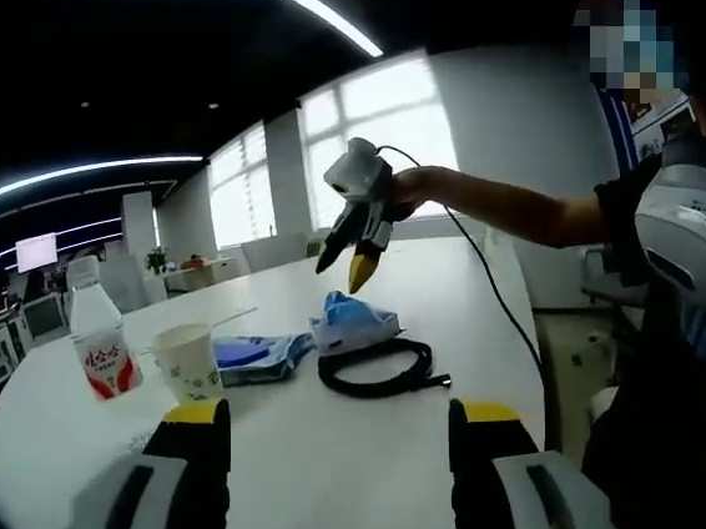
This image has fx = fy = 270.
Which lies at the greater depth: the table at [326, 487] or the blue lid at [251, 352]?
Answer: the blue lid
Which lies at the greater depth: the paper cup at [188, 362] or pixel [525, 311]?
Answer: pixel [525, 311]
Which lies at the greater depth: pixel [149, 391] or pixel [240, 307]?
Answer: pixel [240, 307]
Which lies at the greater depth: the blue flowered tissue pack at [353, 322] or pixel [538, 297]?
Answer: pixel [538, 297]
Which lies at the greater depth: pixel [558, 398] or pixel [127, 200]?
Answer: pixel [127, 200]
